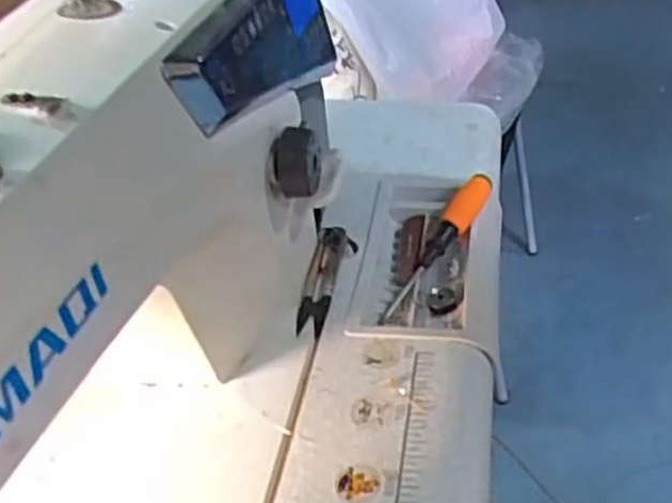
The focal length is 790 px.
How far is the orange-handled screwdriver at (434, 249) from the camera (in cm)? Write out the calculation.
Opposite edges: (480, 174), (382, 323)
Physical size across the view ≈ 13.3 cm
Size in the image = √((480 - 382)² + (323 - 174)²) = 178 px
Depth = focal length × physical size / size in the image = 790 × 13.3 / 178 = 59.0 cm
